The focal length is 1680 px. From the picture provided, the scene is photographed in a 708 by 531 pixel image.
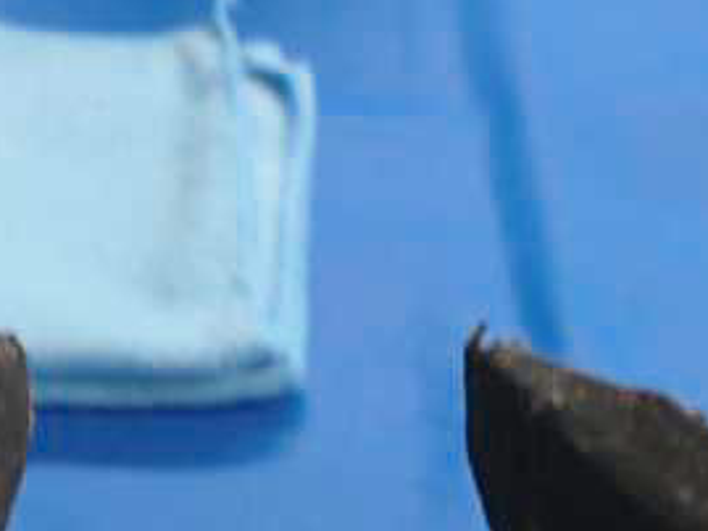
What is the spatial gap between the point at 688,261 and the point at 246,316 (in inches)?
5.34

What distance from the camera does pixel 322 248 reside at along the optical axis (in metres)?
0.47

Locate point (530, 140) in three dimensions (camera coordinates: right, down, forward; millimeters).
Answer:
(53, -38, 515)

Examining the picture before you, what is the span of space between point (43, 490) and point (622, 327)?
164mm

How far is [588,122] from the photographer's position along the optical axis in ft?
1.72

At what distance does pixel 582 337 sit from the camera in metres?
0.46

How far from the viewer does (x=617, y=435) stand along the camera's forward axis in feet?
0.39

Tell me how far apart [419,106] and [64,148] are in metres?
0.11

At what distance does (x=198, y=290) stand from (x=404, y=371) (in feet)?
0.19

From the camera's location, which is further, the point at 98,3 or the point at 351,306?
the point at 98,3

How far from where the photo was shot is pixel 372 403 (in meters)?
0.44

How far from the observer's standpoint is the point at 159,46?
516 millimetres

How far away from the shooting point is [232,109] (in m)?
0.49

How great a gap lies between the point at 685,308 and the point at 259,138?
5.10 inches

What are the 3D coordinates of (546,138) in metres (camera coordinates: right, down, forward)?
(0.058, -0.039, 0.517)

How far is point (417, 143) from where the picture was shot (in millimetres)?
511

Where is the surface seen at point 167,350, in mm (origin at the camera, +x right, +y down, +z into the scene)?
(-47, 21, 417)

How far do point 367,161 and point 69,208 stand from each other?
9.4 centimetres

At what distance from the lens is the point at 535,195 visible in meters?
0.50
